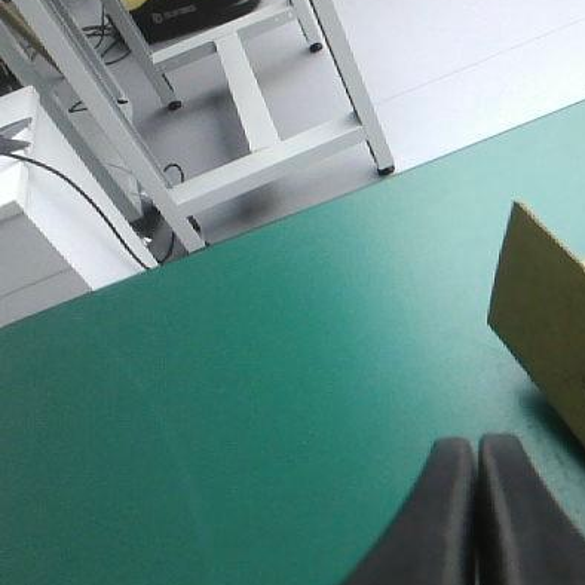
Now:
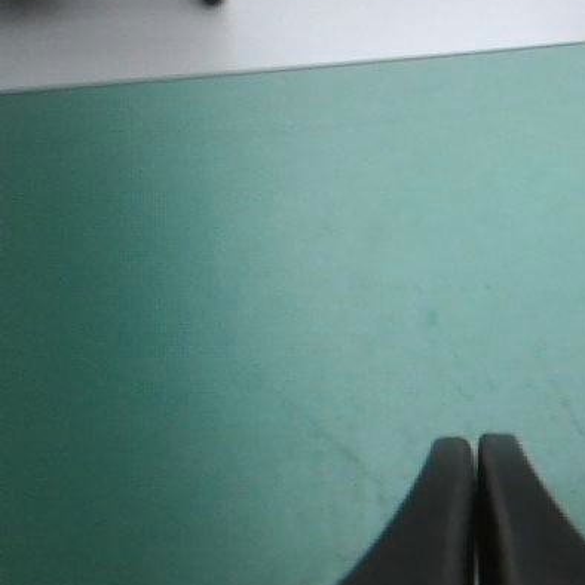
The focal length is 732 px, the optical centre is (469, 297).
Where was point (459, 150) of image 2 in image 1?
[559, 171]
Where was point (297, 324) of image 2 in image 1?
[469, 298]
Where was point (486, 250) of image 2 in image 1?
out of view
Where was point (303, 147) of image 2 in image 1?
[454, 200]
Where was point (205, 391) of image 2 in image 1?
[420, 345]
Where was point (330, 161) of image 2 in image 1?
[472, 202]
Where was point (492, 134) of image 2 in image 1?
[581, 155]
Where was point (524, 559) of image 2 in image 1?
on the gripper
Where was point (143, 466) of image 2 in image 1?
[392, 391]
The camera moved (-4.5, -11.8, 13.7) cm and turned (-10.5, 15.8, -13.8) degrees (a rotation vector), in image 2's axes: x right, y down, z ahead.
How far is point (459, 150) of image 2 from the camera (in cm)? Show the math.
Match in image 1: (559, 171)
Lens distortion: small
Without the rotation = (559, 171) rotated by (10.5, -15.8, 13.8) degrees = (402, 30)
Parallax in y = 30 - 150 = -120 px
Pixels from centre = 30 - 297 = -267 px
Depth = (focal length * move down - pixels from centre * move ahead) / parallax = (732 * (-11.8) - (-267) * 13.7) / (-120) = (-8637.6 - (-3657.9)) / (-120) = -4979.7 / (-120) = 41.5 cm
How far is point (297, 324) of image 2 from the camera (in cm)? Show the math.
Match in image 1: (469, 298)
Lens distortion: small
Without the rotation = (469, 298) rotated by (10.5, -15.8, 13.8) degrees = (278, 135)
Parallax in y = 135 - 324 = -189 px
Pixels from centre = 135 - 297 = -162 px
Depth = (focal length * move down - pixels from centre * move ahead) / parallax = (732 * (-11.8) - (-162) * 13.7) / (-189) = (-8637.6 - (-2219.4)) / (-189) = -6418.2 / (-189) = 34.0 cm
